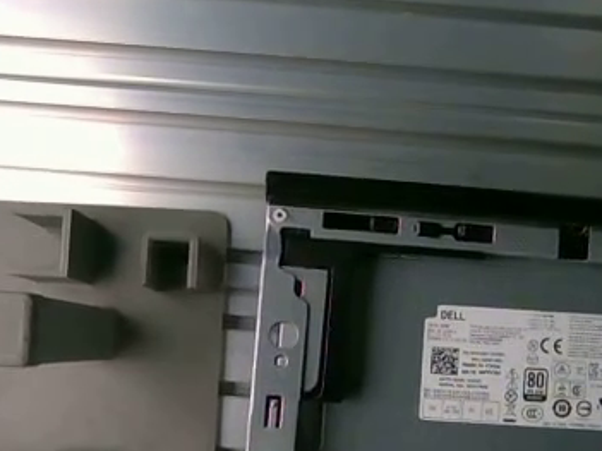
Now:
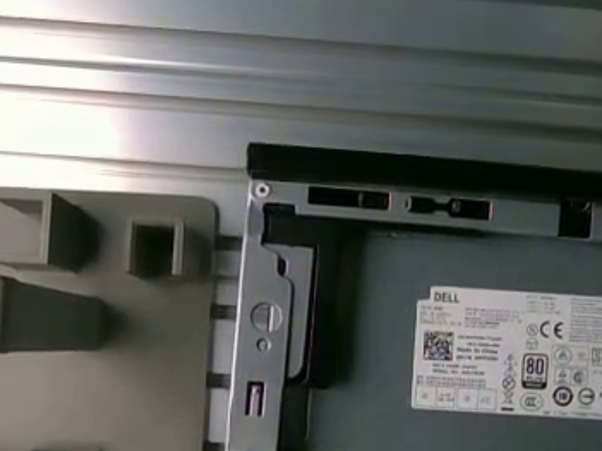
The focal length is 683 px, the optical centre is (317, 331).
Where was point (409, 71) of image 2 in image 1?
[413, 89]
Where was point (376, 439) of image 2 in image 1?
[386, 449]
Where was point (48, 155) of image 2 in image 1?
[66, 170]
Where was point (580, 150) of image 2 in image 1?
[579, 166]
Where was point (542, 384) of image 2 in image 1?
[543, 397]
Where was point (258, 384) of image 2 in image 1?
[275, 398]
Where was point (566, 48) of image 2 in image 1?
[566, 68]
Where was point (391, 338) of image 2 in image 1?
[401, 354]
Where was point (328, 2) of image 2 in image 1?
[336, 23]
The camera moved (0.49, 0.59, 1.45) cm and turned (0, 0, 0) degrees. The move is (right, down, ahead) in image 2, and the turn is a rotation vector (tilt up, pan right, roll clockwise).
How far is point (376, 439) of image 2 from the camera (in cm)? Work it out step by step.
In image 1: (386, 449)
Lens distortion: small
With the camera's turn undone = (386, 449) rotated by (0, 0, 0) degrees = (386, 449)
Shift in x = 386 - 376 = 10 px
Pixels from centre = 386 - 317 = 69 px
Depth = (focal length * move right - pixels from centre * move ahead) / shift = (683 * 0.49 - 69 * 1.45) / 10 = (334.67 - 100.05) / 10 = 234.62 / 10 = 23.5 cm
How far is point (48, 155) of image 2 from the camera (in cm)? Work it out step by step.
In image 1: (66, 170)
Lens distortion: small
With the camera's turn undone = (66, 170) rotated by (0, 0, 0) degrees = (66, 170)
Shift in x = 66 - 48 = 18 px
Pixels from centre = 66 - 317 = -251 px
Depth = (focal length * move right - pixels from centre * move ahead) / shift = (683 * 0.49 - (-251) * 1.45) / 18 = (334.67 - (-363.95)) / 18 = 698.62 / 18 = 38.8 cm
